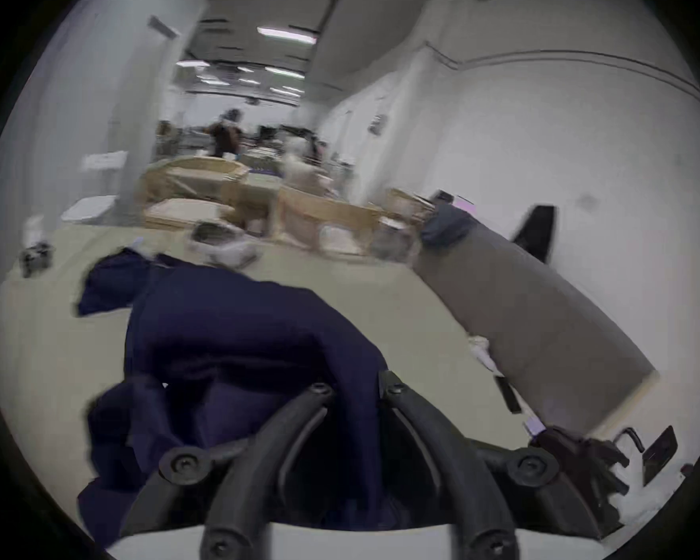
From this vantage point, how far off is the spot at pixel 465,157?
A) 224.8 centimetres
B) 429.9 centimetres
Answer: A
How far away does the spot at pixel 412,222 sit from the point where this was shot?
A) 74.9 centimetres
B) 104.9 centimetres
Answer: B
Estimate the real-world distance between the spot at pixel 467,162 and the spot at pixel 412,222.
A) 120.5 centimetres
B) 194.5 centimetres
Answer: B
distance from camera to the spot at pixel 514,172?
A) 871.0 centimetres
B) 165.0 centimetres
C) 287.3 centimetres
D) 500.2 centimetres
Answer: B
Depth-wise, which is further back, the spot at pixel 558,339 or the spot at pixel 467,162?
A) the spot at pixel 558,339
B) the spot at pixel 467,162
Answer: B
